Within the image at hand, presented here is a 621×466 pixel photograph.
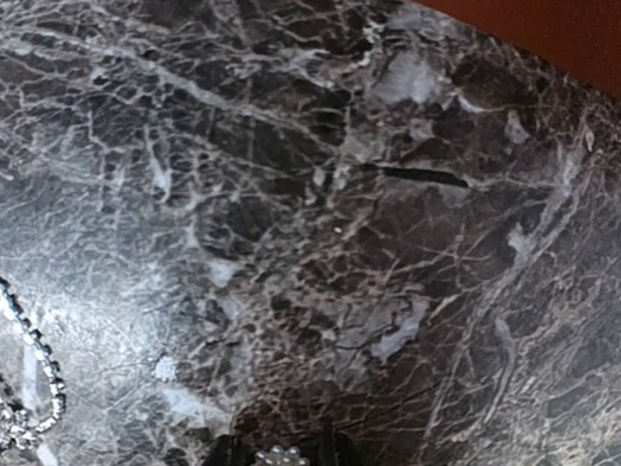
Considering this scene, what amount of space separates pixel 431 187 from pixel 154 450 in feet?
0.27

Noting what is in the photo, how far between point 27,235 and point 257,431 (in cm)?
6.4

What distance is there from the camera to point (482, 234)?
0.09 metres

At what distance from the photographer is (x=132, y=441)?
9.5 centimetres

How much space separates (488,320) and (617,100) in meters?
0.06

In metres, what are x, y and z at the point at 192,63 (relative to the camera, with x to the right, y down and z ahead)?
(-0.022, -0.032, 0.084)

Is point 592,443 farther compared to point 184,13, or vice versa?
point 592,443

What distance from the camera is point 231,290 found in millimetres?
91

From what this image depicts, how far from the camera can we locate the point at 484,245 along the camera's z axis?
0.09m

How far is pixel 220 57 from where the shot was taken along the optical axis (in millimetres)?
84

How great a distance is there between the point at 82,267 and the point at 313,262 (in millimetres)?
46

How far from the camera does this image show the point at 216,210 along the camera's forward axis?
0.09 m

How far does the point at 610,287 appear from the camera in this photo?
0.316 ft

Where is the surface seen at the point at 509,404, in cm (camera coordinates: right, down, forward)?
(4.6, 3.9, 9.9)

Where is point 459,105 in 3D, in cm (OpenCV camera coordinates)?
(2.9, -2.5, 8.8)

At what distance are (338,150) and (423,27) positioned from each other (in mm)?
30

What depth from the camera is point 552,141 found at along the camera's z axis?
9.0 centimetres

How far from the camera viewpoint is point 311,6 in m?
0.08

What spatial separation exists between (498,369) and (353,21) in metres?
0.08
